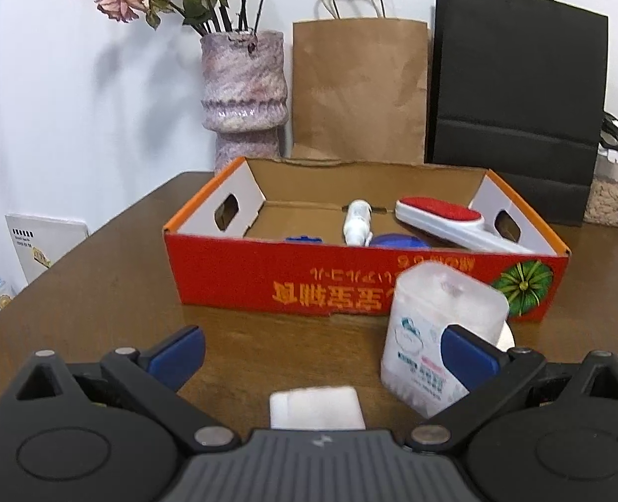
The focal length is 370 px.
Which is at less depth: the red-and-white lint brush near (445,223) or the brown paper bag near (361,89)?
1) the red-and-white lint brush 2) the brown paper bag
Answer:
1
whats closer to the camera the white bottle near (358,219) or the red cardboard box near (306,275)
1) the white bottle 2) the red cardboard box
Answer:
2
Measure how far the brown paper bag near (361,89) and the red-and-white lint brush near (445,223) are from each other.
1) 535 mm 2) 2435 mm 3) 1141 mm 4) 251 mm
Answer:
4
Quick check: how far is the white bottle near (358,219) from the small white block near (315,406)?
1) 246 mm 2) 495 mm
Answer:
1
What's the depth of the black paper bag near (519,104) in this frame?
1) 787 mm 2) 409 mm 3) 1516 mm 4) 212 mm
Answer:
2
